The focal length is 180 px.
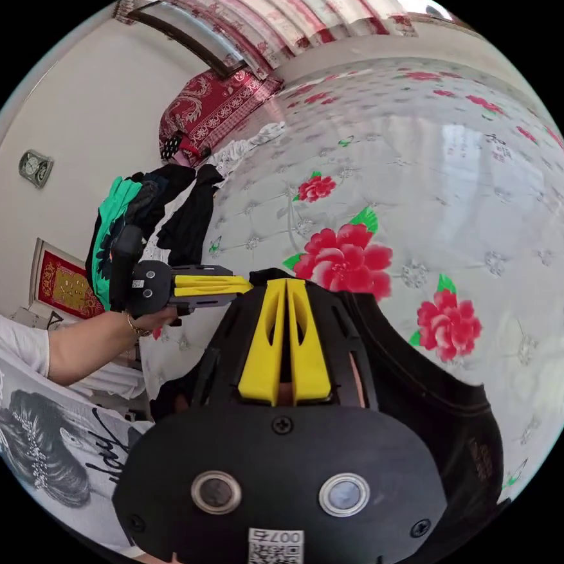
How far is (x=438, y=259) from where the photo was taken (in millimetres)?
177

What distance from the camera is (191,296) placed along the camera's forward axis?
177mm

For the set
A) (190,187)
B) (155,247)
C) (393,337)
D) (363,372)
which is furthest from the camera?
(190,187)

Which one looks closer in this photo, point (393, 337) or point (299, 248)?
point (393, 337)

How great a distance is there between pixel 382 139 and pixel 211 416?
0.513m

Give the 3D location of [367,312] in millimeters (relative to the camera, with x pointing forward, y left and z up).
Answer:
(197, -100, -35)

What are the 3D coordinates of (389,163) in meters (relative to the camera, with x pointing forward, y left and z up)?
(0.269, -0.206, 0.228)

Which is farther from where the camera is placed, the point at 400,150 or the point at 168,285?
the point at 400,150

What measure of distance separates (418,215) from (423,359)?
19.4cm

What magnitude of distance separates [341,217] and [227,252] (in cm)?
26.8

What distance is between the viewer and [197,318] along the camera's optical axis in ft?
1.257

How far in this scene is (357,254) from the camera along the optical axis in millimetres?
246

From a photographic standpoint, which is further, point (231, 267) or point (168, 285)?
point (231, 267)

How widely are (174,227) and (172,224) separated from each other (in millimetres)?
27

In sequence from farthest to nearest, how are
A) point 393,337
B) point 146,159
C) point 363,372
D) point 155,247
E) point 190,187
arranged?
point 146,159, point 190,187, point 155,247, point 393,337, point 363,372

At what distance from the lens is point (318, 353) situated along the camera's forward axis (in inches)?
2.77

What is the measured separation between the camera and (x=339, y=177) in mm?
320

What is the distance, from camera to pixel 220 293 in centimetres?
19.1

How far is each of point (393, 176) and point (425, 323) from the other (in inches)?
9.85

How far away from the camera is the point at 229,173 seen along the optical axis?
2.140ft

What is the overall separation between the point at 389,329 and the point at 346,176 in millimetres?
292

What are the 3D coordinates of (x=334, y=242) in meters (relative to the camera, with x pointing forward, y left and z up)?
(0.273, -0.082, 0.061)

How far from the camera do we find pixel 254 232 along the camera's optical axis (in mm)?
390
